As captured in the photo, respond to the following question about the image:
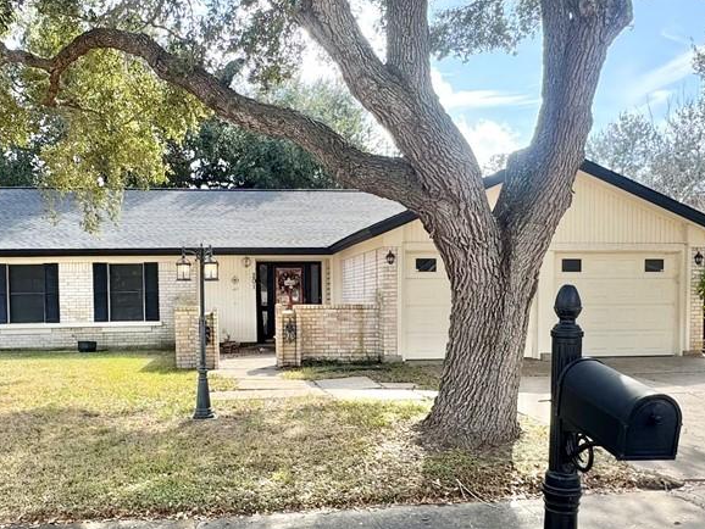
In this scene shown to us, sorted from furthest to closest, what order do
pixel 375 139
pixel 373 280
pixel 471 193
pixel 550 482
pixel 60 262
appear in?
1. pixel 375 139
2. pixel 60 262
3. pixel 373 280
4. pixel 471 193
5. pixel 550 482

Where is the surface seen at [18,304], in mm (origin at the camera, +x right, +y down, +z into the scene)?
(-8460, 1009, 14452)

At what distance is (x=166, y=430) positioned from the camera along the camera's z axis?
5.94 metres

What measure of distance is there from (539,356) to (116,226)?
993 centimetres

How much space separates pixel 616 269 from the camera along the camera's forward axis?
12604 millimetres

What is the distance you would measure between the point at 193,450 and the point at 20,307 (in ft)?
38.0

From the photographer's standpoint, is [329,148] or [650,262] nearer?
[329,148]

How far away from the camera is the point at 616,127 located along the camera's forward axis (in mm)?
36141

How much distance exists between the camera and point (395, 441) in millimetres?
5459

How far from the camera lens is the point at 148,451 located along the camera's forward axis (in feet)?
16.9

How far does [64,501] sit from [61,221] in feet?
44.4

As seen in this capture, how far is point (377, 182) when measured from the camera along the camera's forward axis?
5.76 m

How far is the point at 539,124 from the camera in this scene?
19.4 ft

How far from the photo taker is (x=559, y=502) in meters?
2.57

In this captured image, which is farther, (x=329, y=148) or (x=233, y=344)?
(x=233, y=344)

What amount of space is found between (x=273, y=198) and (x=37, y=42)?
1018 cm

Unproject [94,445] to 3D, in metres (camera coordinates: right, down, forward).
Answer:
(-2.45, 1.72, 5.34)

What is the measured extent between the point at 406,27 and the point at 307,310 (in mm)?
6579

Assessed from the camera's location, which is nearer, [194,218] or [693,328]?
[693,328]

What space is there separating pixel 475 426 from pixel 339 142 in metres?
2.98

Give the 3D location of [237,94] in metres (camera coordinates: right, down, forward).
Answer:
(-1.23, -1.75, 6.39)

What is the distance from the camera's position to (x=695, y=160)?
33624mm

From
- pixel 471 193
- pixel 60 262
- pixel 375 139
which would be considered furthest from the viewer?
pixel 375 139
